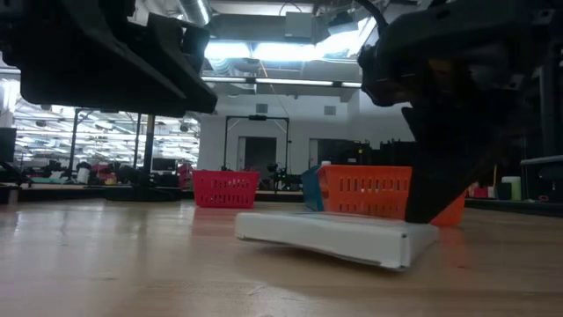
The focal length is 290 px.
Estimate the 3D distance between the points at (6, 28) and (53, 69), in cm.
2.3
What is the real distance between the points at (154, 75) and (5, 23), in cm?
6.9
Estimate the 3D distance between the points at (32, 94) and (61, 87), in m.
0.01
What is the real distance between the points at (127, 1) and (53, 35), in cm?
7.2
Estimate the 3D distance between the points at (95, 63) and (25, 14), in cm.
3.2
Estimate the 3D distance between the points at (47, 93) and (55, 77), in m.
0.009
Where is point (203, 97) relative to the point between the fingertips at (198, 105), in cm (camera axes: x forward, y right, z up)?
1.0, 0.0, 0.7
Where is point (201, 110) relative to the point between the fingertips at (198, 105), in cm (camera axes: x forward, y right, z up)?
1.3, -0.2, -0.1
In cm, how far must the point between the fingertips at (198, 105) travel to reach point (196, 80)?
2.2
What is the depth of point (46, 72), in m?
0.14
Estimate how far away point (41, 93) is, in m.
0.15
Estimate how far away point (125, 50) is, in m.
0.15
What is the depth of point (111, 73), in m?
0.15
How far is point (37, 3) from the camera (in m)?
0.13
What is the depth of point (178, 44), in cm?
21.0
